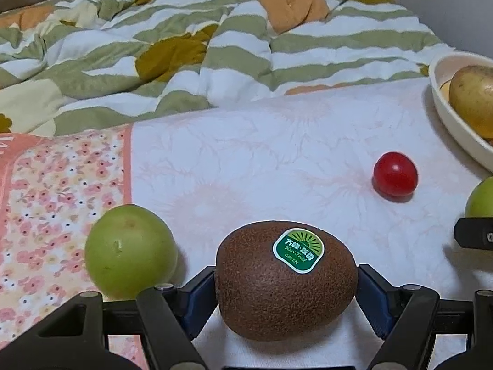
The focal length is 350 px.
- The spot occupied by the red cherry tomato at (395, 176) is where the kiwi at (286, 278) needs to end up; what move in the camera's left/right, up/down and forward/back directions gets it there? (in centimetres)
= 7.2 right, 4.3 up and 10.2 forward
- camera frame: the location of the red cherry tomato at (395, 176) relative to the small green fruit at (130, 251), as left/right, up/down, forward/back distances? (in centimetres)
= 14.7 right, 4.0 up and 7.4 forward
- Horizontally in the image, is the pink floral cloth at (243, 150) on the left or the right of the small green fruit at (130, 251)?
= right
